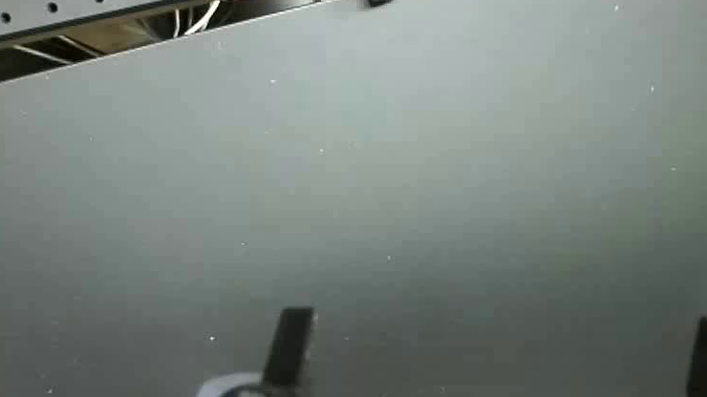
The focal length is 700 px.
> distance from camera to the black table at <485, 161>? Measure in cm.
Approximately 53.5 cm
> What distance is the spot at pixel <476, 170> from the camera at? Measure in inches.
Approximately 21.0 in
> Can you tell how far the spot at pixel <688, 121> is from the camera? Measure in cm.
Approximately 55.3 cm
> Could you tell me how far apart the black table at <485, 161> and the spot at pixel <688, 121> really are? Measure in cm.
Approximately 16.8 cm
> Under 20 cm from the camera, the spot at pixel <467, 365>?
No
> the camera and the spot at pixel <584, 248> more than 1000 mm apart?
No
